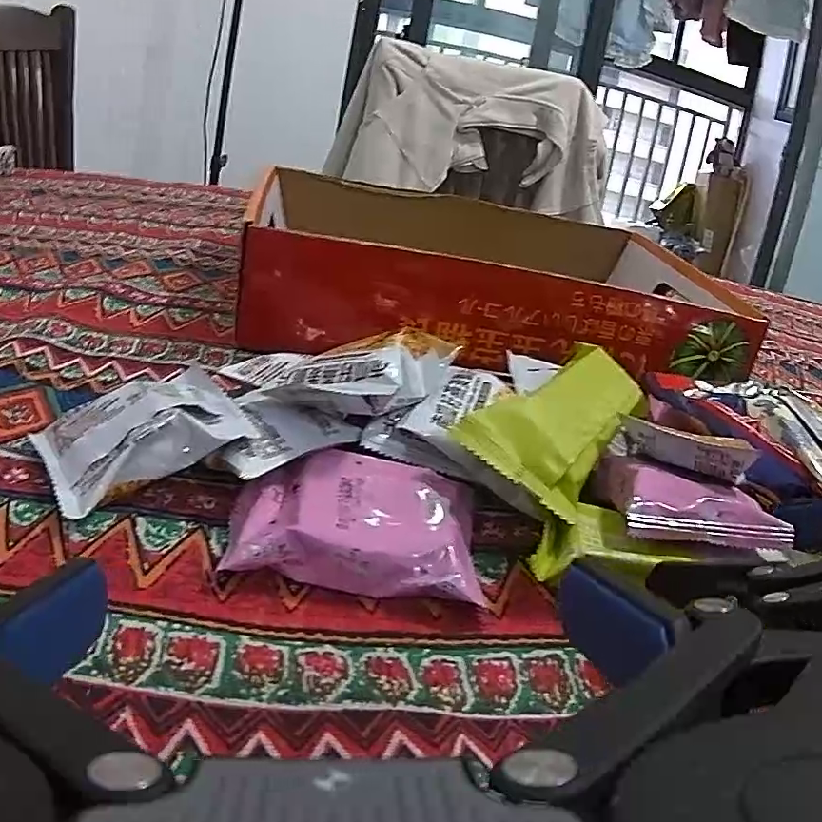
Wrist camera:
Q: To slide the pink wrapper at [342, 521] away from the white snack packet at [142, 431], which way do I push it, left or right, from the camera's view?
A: right
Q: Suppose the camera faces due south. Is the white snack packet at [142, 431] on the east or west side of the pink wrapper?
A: east
